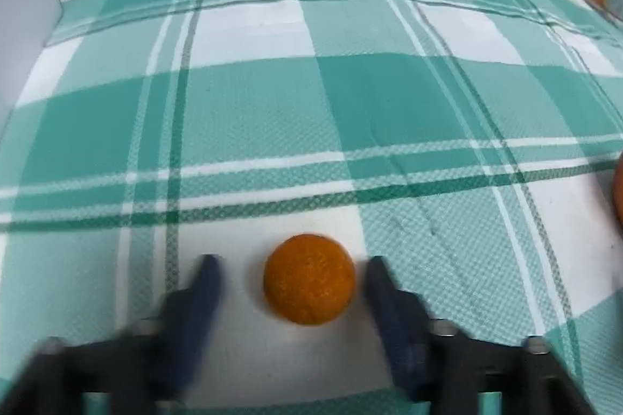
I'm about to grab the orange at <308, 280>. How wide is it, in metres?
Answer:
0.032 metres
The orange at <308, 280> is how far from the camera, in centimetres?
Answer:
10.3 centimetres
